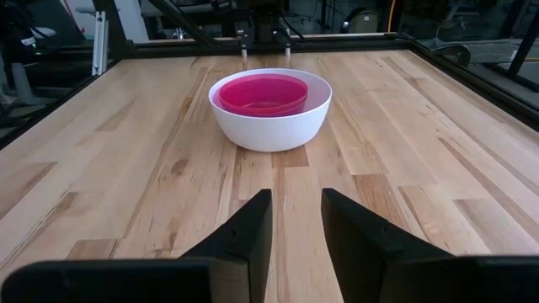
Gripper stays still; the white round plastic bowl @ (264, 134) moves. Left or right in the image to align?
Right.

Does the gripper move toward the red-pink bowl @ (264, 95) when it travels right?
No.

